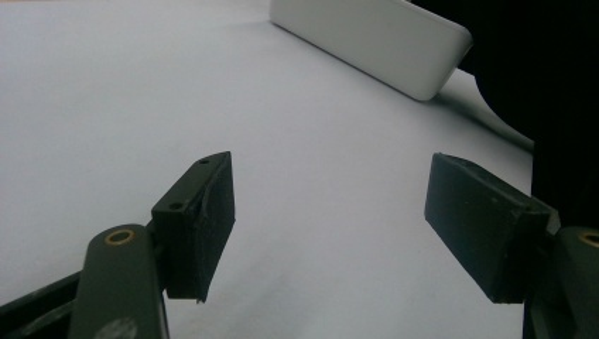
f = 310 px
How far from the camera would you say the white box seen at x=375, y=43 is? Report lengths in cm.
37.3 centimetres
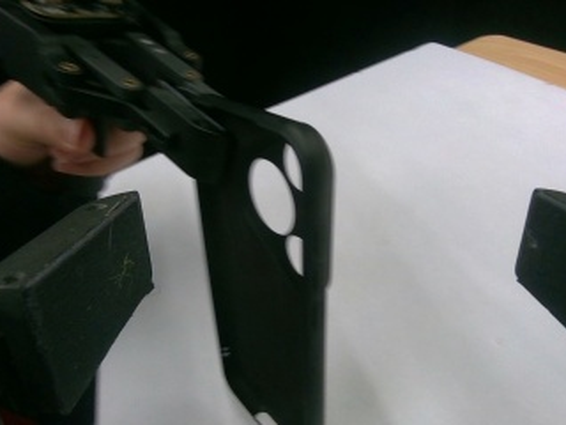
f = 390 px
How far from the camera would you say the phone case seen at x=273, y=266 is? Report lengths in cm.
14.6 centimetres
